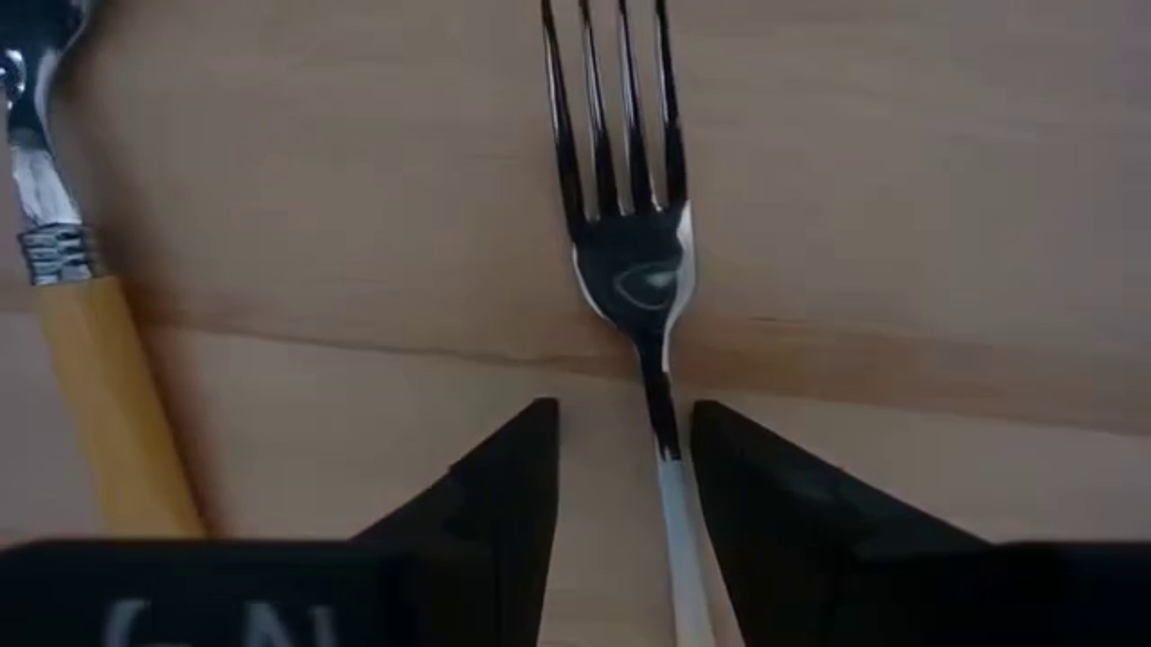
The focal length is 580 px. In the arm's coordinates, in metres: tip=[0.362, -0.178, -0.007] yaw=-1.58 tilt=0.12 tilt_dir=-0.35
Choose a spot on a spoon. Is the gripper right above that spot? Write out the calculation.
Spoon: at (72, 308)
Where the gripper would land: (634, 430)
Gap right in the picture ≈ -0.094 m
Gap up in the picture ≈ 0.025 m
Picture right, in the arm's axes = (cos(yaw), sin(yaw)) = (cos(-1.58), sin(-1.58)) = (-0.009, -1.000)
Picture up, in the arm's axes = (-sin(yaw), cos(yaw)) = (1.000, -0.009)
Move = gap right × picture right + gap up × picture up = -0.094 × (-0.009, -1.000) + 0.025 × (1.000, -0.009) = (0.026, 0.094) m
Target = tip + move = (0.362, -0.178) + (0.026, 0.094) = (0.388, -0.084) m
Distance to move = √(0.026² + 0.094²) = 0.098 m
Lined up (within 0.02 m)? 0.098 ≥ 0.02, so no
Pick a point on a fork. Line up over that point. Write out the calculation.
Fork: at (628, 252)
Where the gripper would land: (634, 430)
Gap right in the picture ≈ -0.002 m
Gap up in the picture ≈ 0.033 m
Picture right, in the arm's axes = (cos(yaw), sin(yaw)) = (cos(-1.58), sin(-1.58)) = (-0.009, -1.000)
Picture up, in the arm's axes = (-sin(yaw), cos(yaw)) = (1.000, -0.009)
Move = gap right × picture right + gap up × picture up = -0.002 × (-0.009, -1.000) + 0.033 × (1.000, -0.009) = (0.033, 0.002) m
Target = tip + move = (0.362, -0.178) + (0.033, 0.002) = (0.395, -0.176) m
Distance to move = √(0.033² + 0.002²) = 0.033 m
Lined up before the move (within 0.02 m)? 0.033 ≥ 0.02, so no
